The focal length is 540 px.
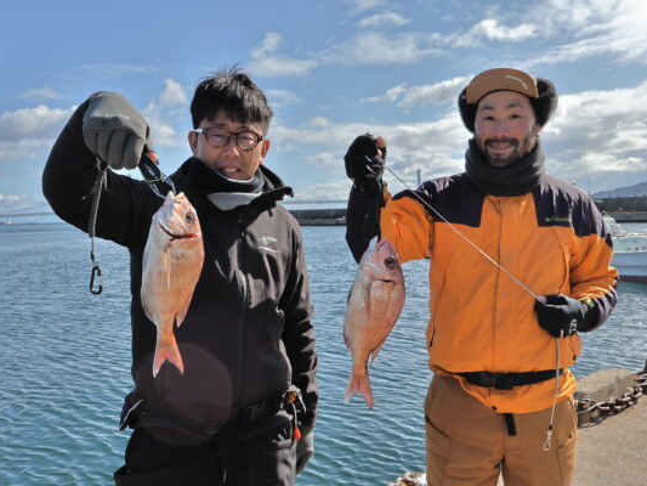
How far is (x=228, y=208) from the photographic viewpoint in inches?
108

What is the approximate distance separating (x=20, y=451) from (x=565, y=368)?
8574 millimetres

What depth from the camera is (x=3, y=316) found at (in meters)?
18.7

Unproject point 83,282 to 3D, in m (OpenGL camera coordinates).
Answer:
(-12.26, -2.01, -27.50)

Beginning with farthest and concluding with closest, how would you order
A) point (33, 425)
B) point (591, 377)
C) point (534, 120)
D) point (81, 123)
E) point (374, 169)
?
point (33, 425) → point (591, 377) → point (534, 120) → point (374, 169) → point (81, 123)

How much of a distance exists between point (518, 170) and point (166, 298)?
2044 mm

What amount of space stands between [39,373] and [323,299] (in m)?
10.2

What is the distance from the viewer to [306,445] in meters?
3.19

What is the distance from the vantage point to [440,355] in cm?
313

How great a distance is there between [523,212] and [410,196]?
66 centimetres

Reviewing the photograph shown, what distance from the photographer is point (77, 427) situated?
9.25 m

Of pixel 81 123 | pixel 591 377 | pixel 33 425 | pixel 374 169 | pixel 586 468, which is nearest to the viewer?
pixel 81 123

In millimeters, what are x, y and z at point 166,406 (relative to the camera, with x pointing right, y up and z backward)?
(-743, -775, -2552)

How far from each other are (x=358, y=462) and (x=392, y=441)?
0.75 m

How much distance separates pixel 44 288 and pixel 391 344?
62.6 ft

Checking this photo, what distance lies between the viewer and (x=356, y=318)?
2.71 m

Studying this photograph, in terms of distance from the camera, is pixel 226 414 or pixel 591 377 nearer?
pixel 226 414

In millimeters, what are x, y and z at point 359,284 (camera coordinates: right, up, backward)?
(182, -210, -2680)

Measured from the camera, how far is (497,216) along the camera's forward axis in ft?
10.1

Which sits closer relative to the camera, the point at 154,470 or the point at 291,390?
the point at 154,470

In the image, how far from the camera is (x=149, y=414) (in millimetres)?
2538

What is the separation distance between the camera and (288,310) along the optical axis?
10.2 ft
